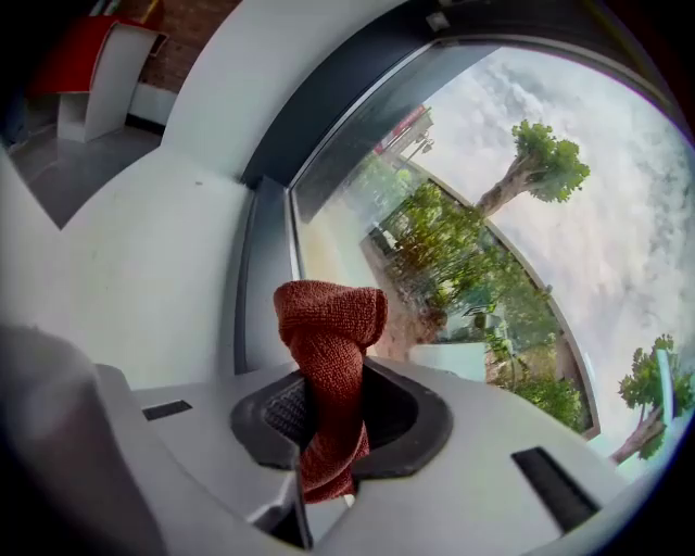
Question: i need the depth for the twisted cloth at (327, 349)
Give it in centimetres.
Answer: 8.0 centimetres

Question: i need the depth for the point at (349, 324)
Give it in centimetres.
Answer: 8.6 centimetres

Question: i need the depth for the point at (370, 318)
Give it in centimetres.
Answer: 8.8 centimetres

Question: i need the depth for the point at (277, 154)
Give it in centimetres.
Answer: 32.8 centimetres

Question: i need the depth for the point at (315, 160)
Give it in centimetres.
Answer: 36.1 centimetres

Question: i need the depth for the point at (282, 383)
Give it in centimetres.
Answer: 6.6 centimetres

